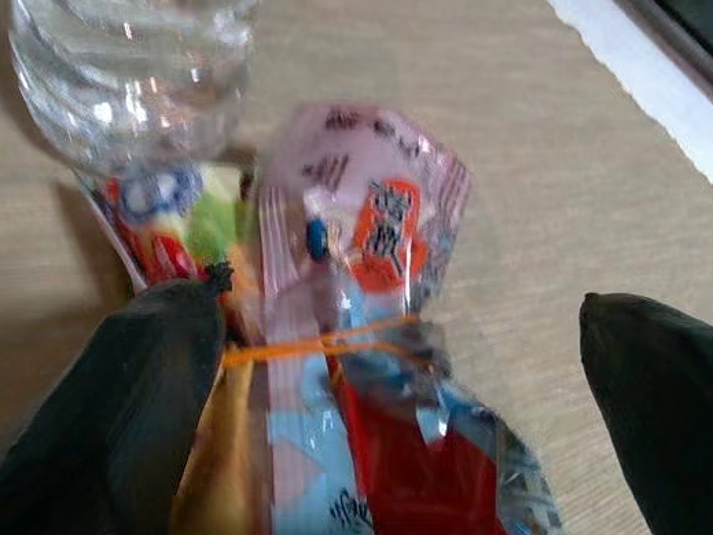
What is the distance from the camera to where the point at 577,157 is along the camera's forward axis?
0.880 ft

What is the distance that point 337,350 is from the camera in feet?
0.41

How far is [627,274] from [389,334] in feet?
0.48

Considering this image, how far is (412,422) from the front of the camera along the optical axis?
0.374 feet

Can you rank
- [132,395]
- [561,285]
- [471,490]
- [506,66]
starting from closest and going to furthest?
[132,395] < [471,490] < [561,285] < [506,66]

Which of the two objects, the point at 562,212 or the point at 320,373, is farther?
the point at 562,212

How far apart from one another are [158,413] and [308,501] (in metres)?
0.05

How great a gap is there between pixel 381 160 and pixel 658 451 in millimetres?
96

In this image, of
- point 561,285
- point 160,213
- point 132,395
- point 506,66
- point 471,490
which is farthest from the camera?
point 506,66

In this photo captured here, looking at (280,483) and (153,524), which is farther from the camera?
(280,483)

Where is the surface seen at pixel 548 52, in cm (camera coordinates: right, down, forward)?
(11.2, -12.4, 32.0)

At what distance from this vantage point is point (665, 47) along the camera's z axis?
1.261ft

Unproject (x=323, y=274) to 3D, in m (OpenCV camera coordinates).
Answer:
(-0.008, 0.002, 0.134)

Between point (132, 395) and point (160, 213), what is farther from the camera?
point (160, 213)

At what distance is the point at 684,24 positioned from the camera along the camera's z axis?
38.8 cm

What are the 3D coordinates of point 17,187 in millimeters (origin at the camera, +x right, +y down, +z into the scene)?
(-94, -22, 152)

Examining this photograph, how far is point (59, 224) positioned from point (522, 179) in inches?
7.11

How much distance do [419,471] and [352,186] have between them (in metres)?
0.07

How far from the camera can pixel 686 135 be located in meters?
0.33

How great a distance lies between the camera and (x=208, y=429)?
0.376 ft

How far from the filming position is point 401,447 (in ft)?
0.37

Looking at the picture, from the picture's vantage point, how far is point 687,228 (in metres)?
0.27

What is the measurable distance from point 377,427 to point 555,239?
143 millimetres
